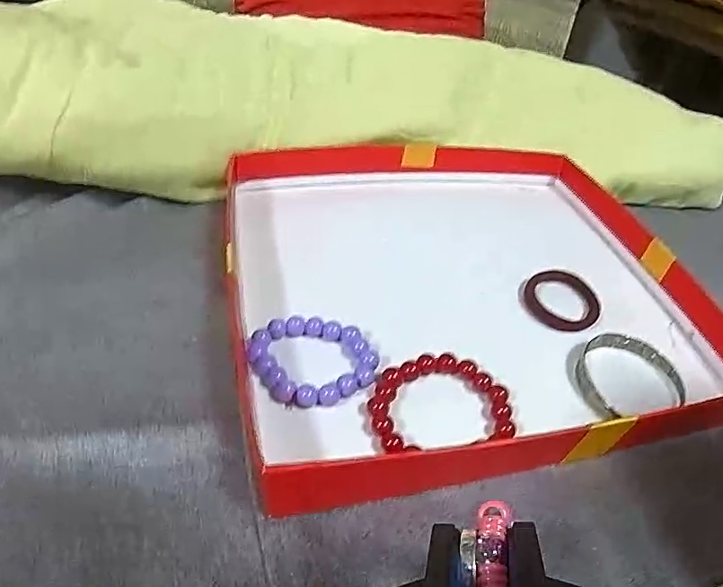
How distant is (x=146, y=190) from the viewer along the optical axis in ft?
1.223

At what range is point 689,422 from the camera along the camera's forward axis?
0.732 feet

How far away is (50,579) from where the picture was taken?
15.6 cm

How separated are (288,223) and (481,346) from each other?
0.502 feet

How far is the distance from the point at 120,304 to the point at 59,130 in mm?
144

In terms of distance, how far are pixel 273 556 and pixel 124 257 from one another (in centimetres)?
21.9

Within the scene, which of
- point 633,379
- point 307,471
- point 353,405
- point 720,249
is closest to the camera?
point 307,471

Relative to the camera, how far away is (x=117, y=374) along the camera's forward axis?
24.1 centimetres

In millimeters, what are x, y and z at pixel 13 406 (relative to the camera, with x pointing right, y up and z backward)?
(-166, -42, -218)

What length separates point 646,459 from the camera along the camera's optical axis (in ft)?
0.711

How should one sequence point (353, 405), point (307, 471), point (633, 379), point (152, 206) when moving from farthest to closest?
1. point (152, 206)
2. point (633, 379)
3. point (353, 405)
4. point (307, 471)

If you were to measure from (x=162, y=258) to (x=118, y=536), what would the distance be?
186 mm

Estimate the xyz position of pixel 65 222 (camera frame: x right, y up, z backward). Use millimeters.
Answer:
(-209, 58, -345)

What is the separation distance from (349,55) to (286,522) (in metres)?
0.380

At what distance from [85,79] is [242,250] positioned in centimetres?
17.6

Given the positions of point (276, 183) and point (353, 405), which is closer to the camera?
point (353, 405)

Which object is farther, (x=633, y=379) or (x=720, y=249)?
(x=720, y=249)

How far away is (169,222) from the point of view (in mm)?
358

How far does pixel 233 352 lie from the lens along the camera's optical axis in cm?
26.1

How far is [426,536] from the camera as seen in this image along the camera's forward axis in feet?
0.604

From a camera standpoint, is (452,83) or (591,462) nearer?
(591,462)

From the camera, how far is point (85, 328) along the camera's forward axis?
0.265 meters

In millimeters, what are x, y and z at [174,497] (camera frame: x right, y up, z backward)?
(-74, -73, -191)
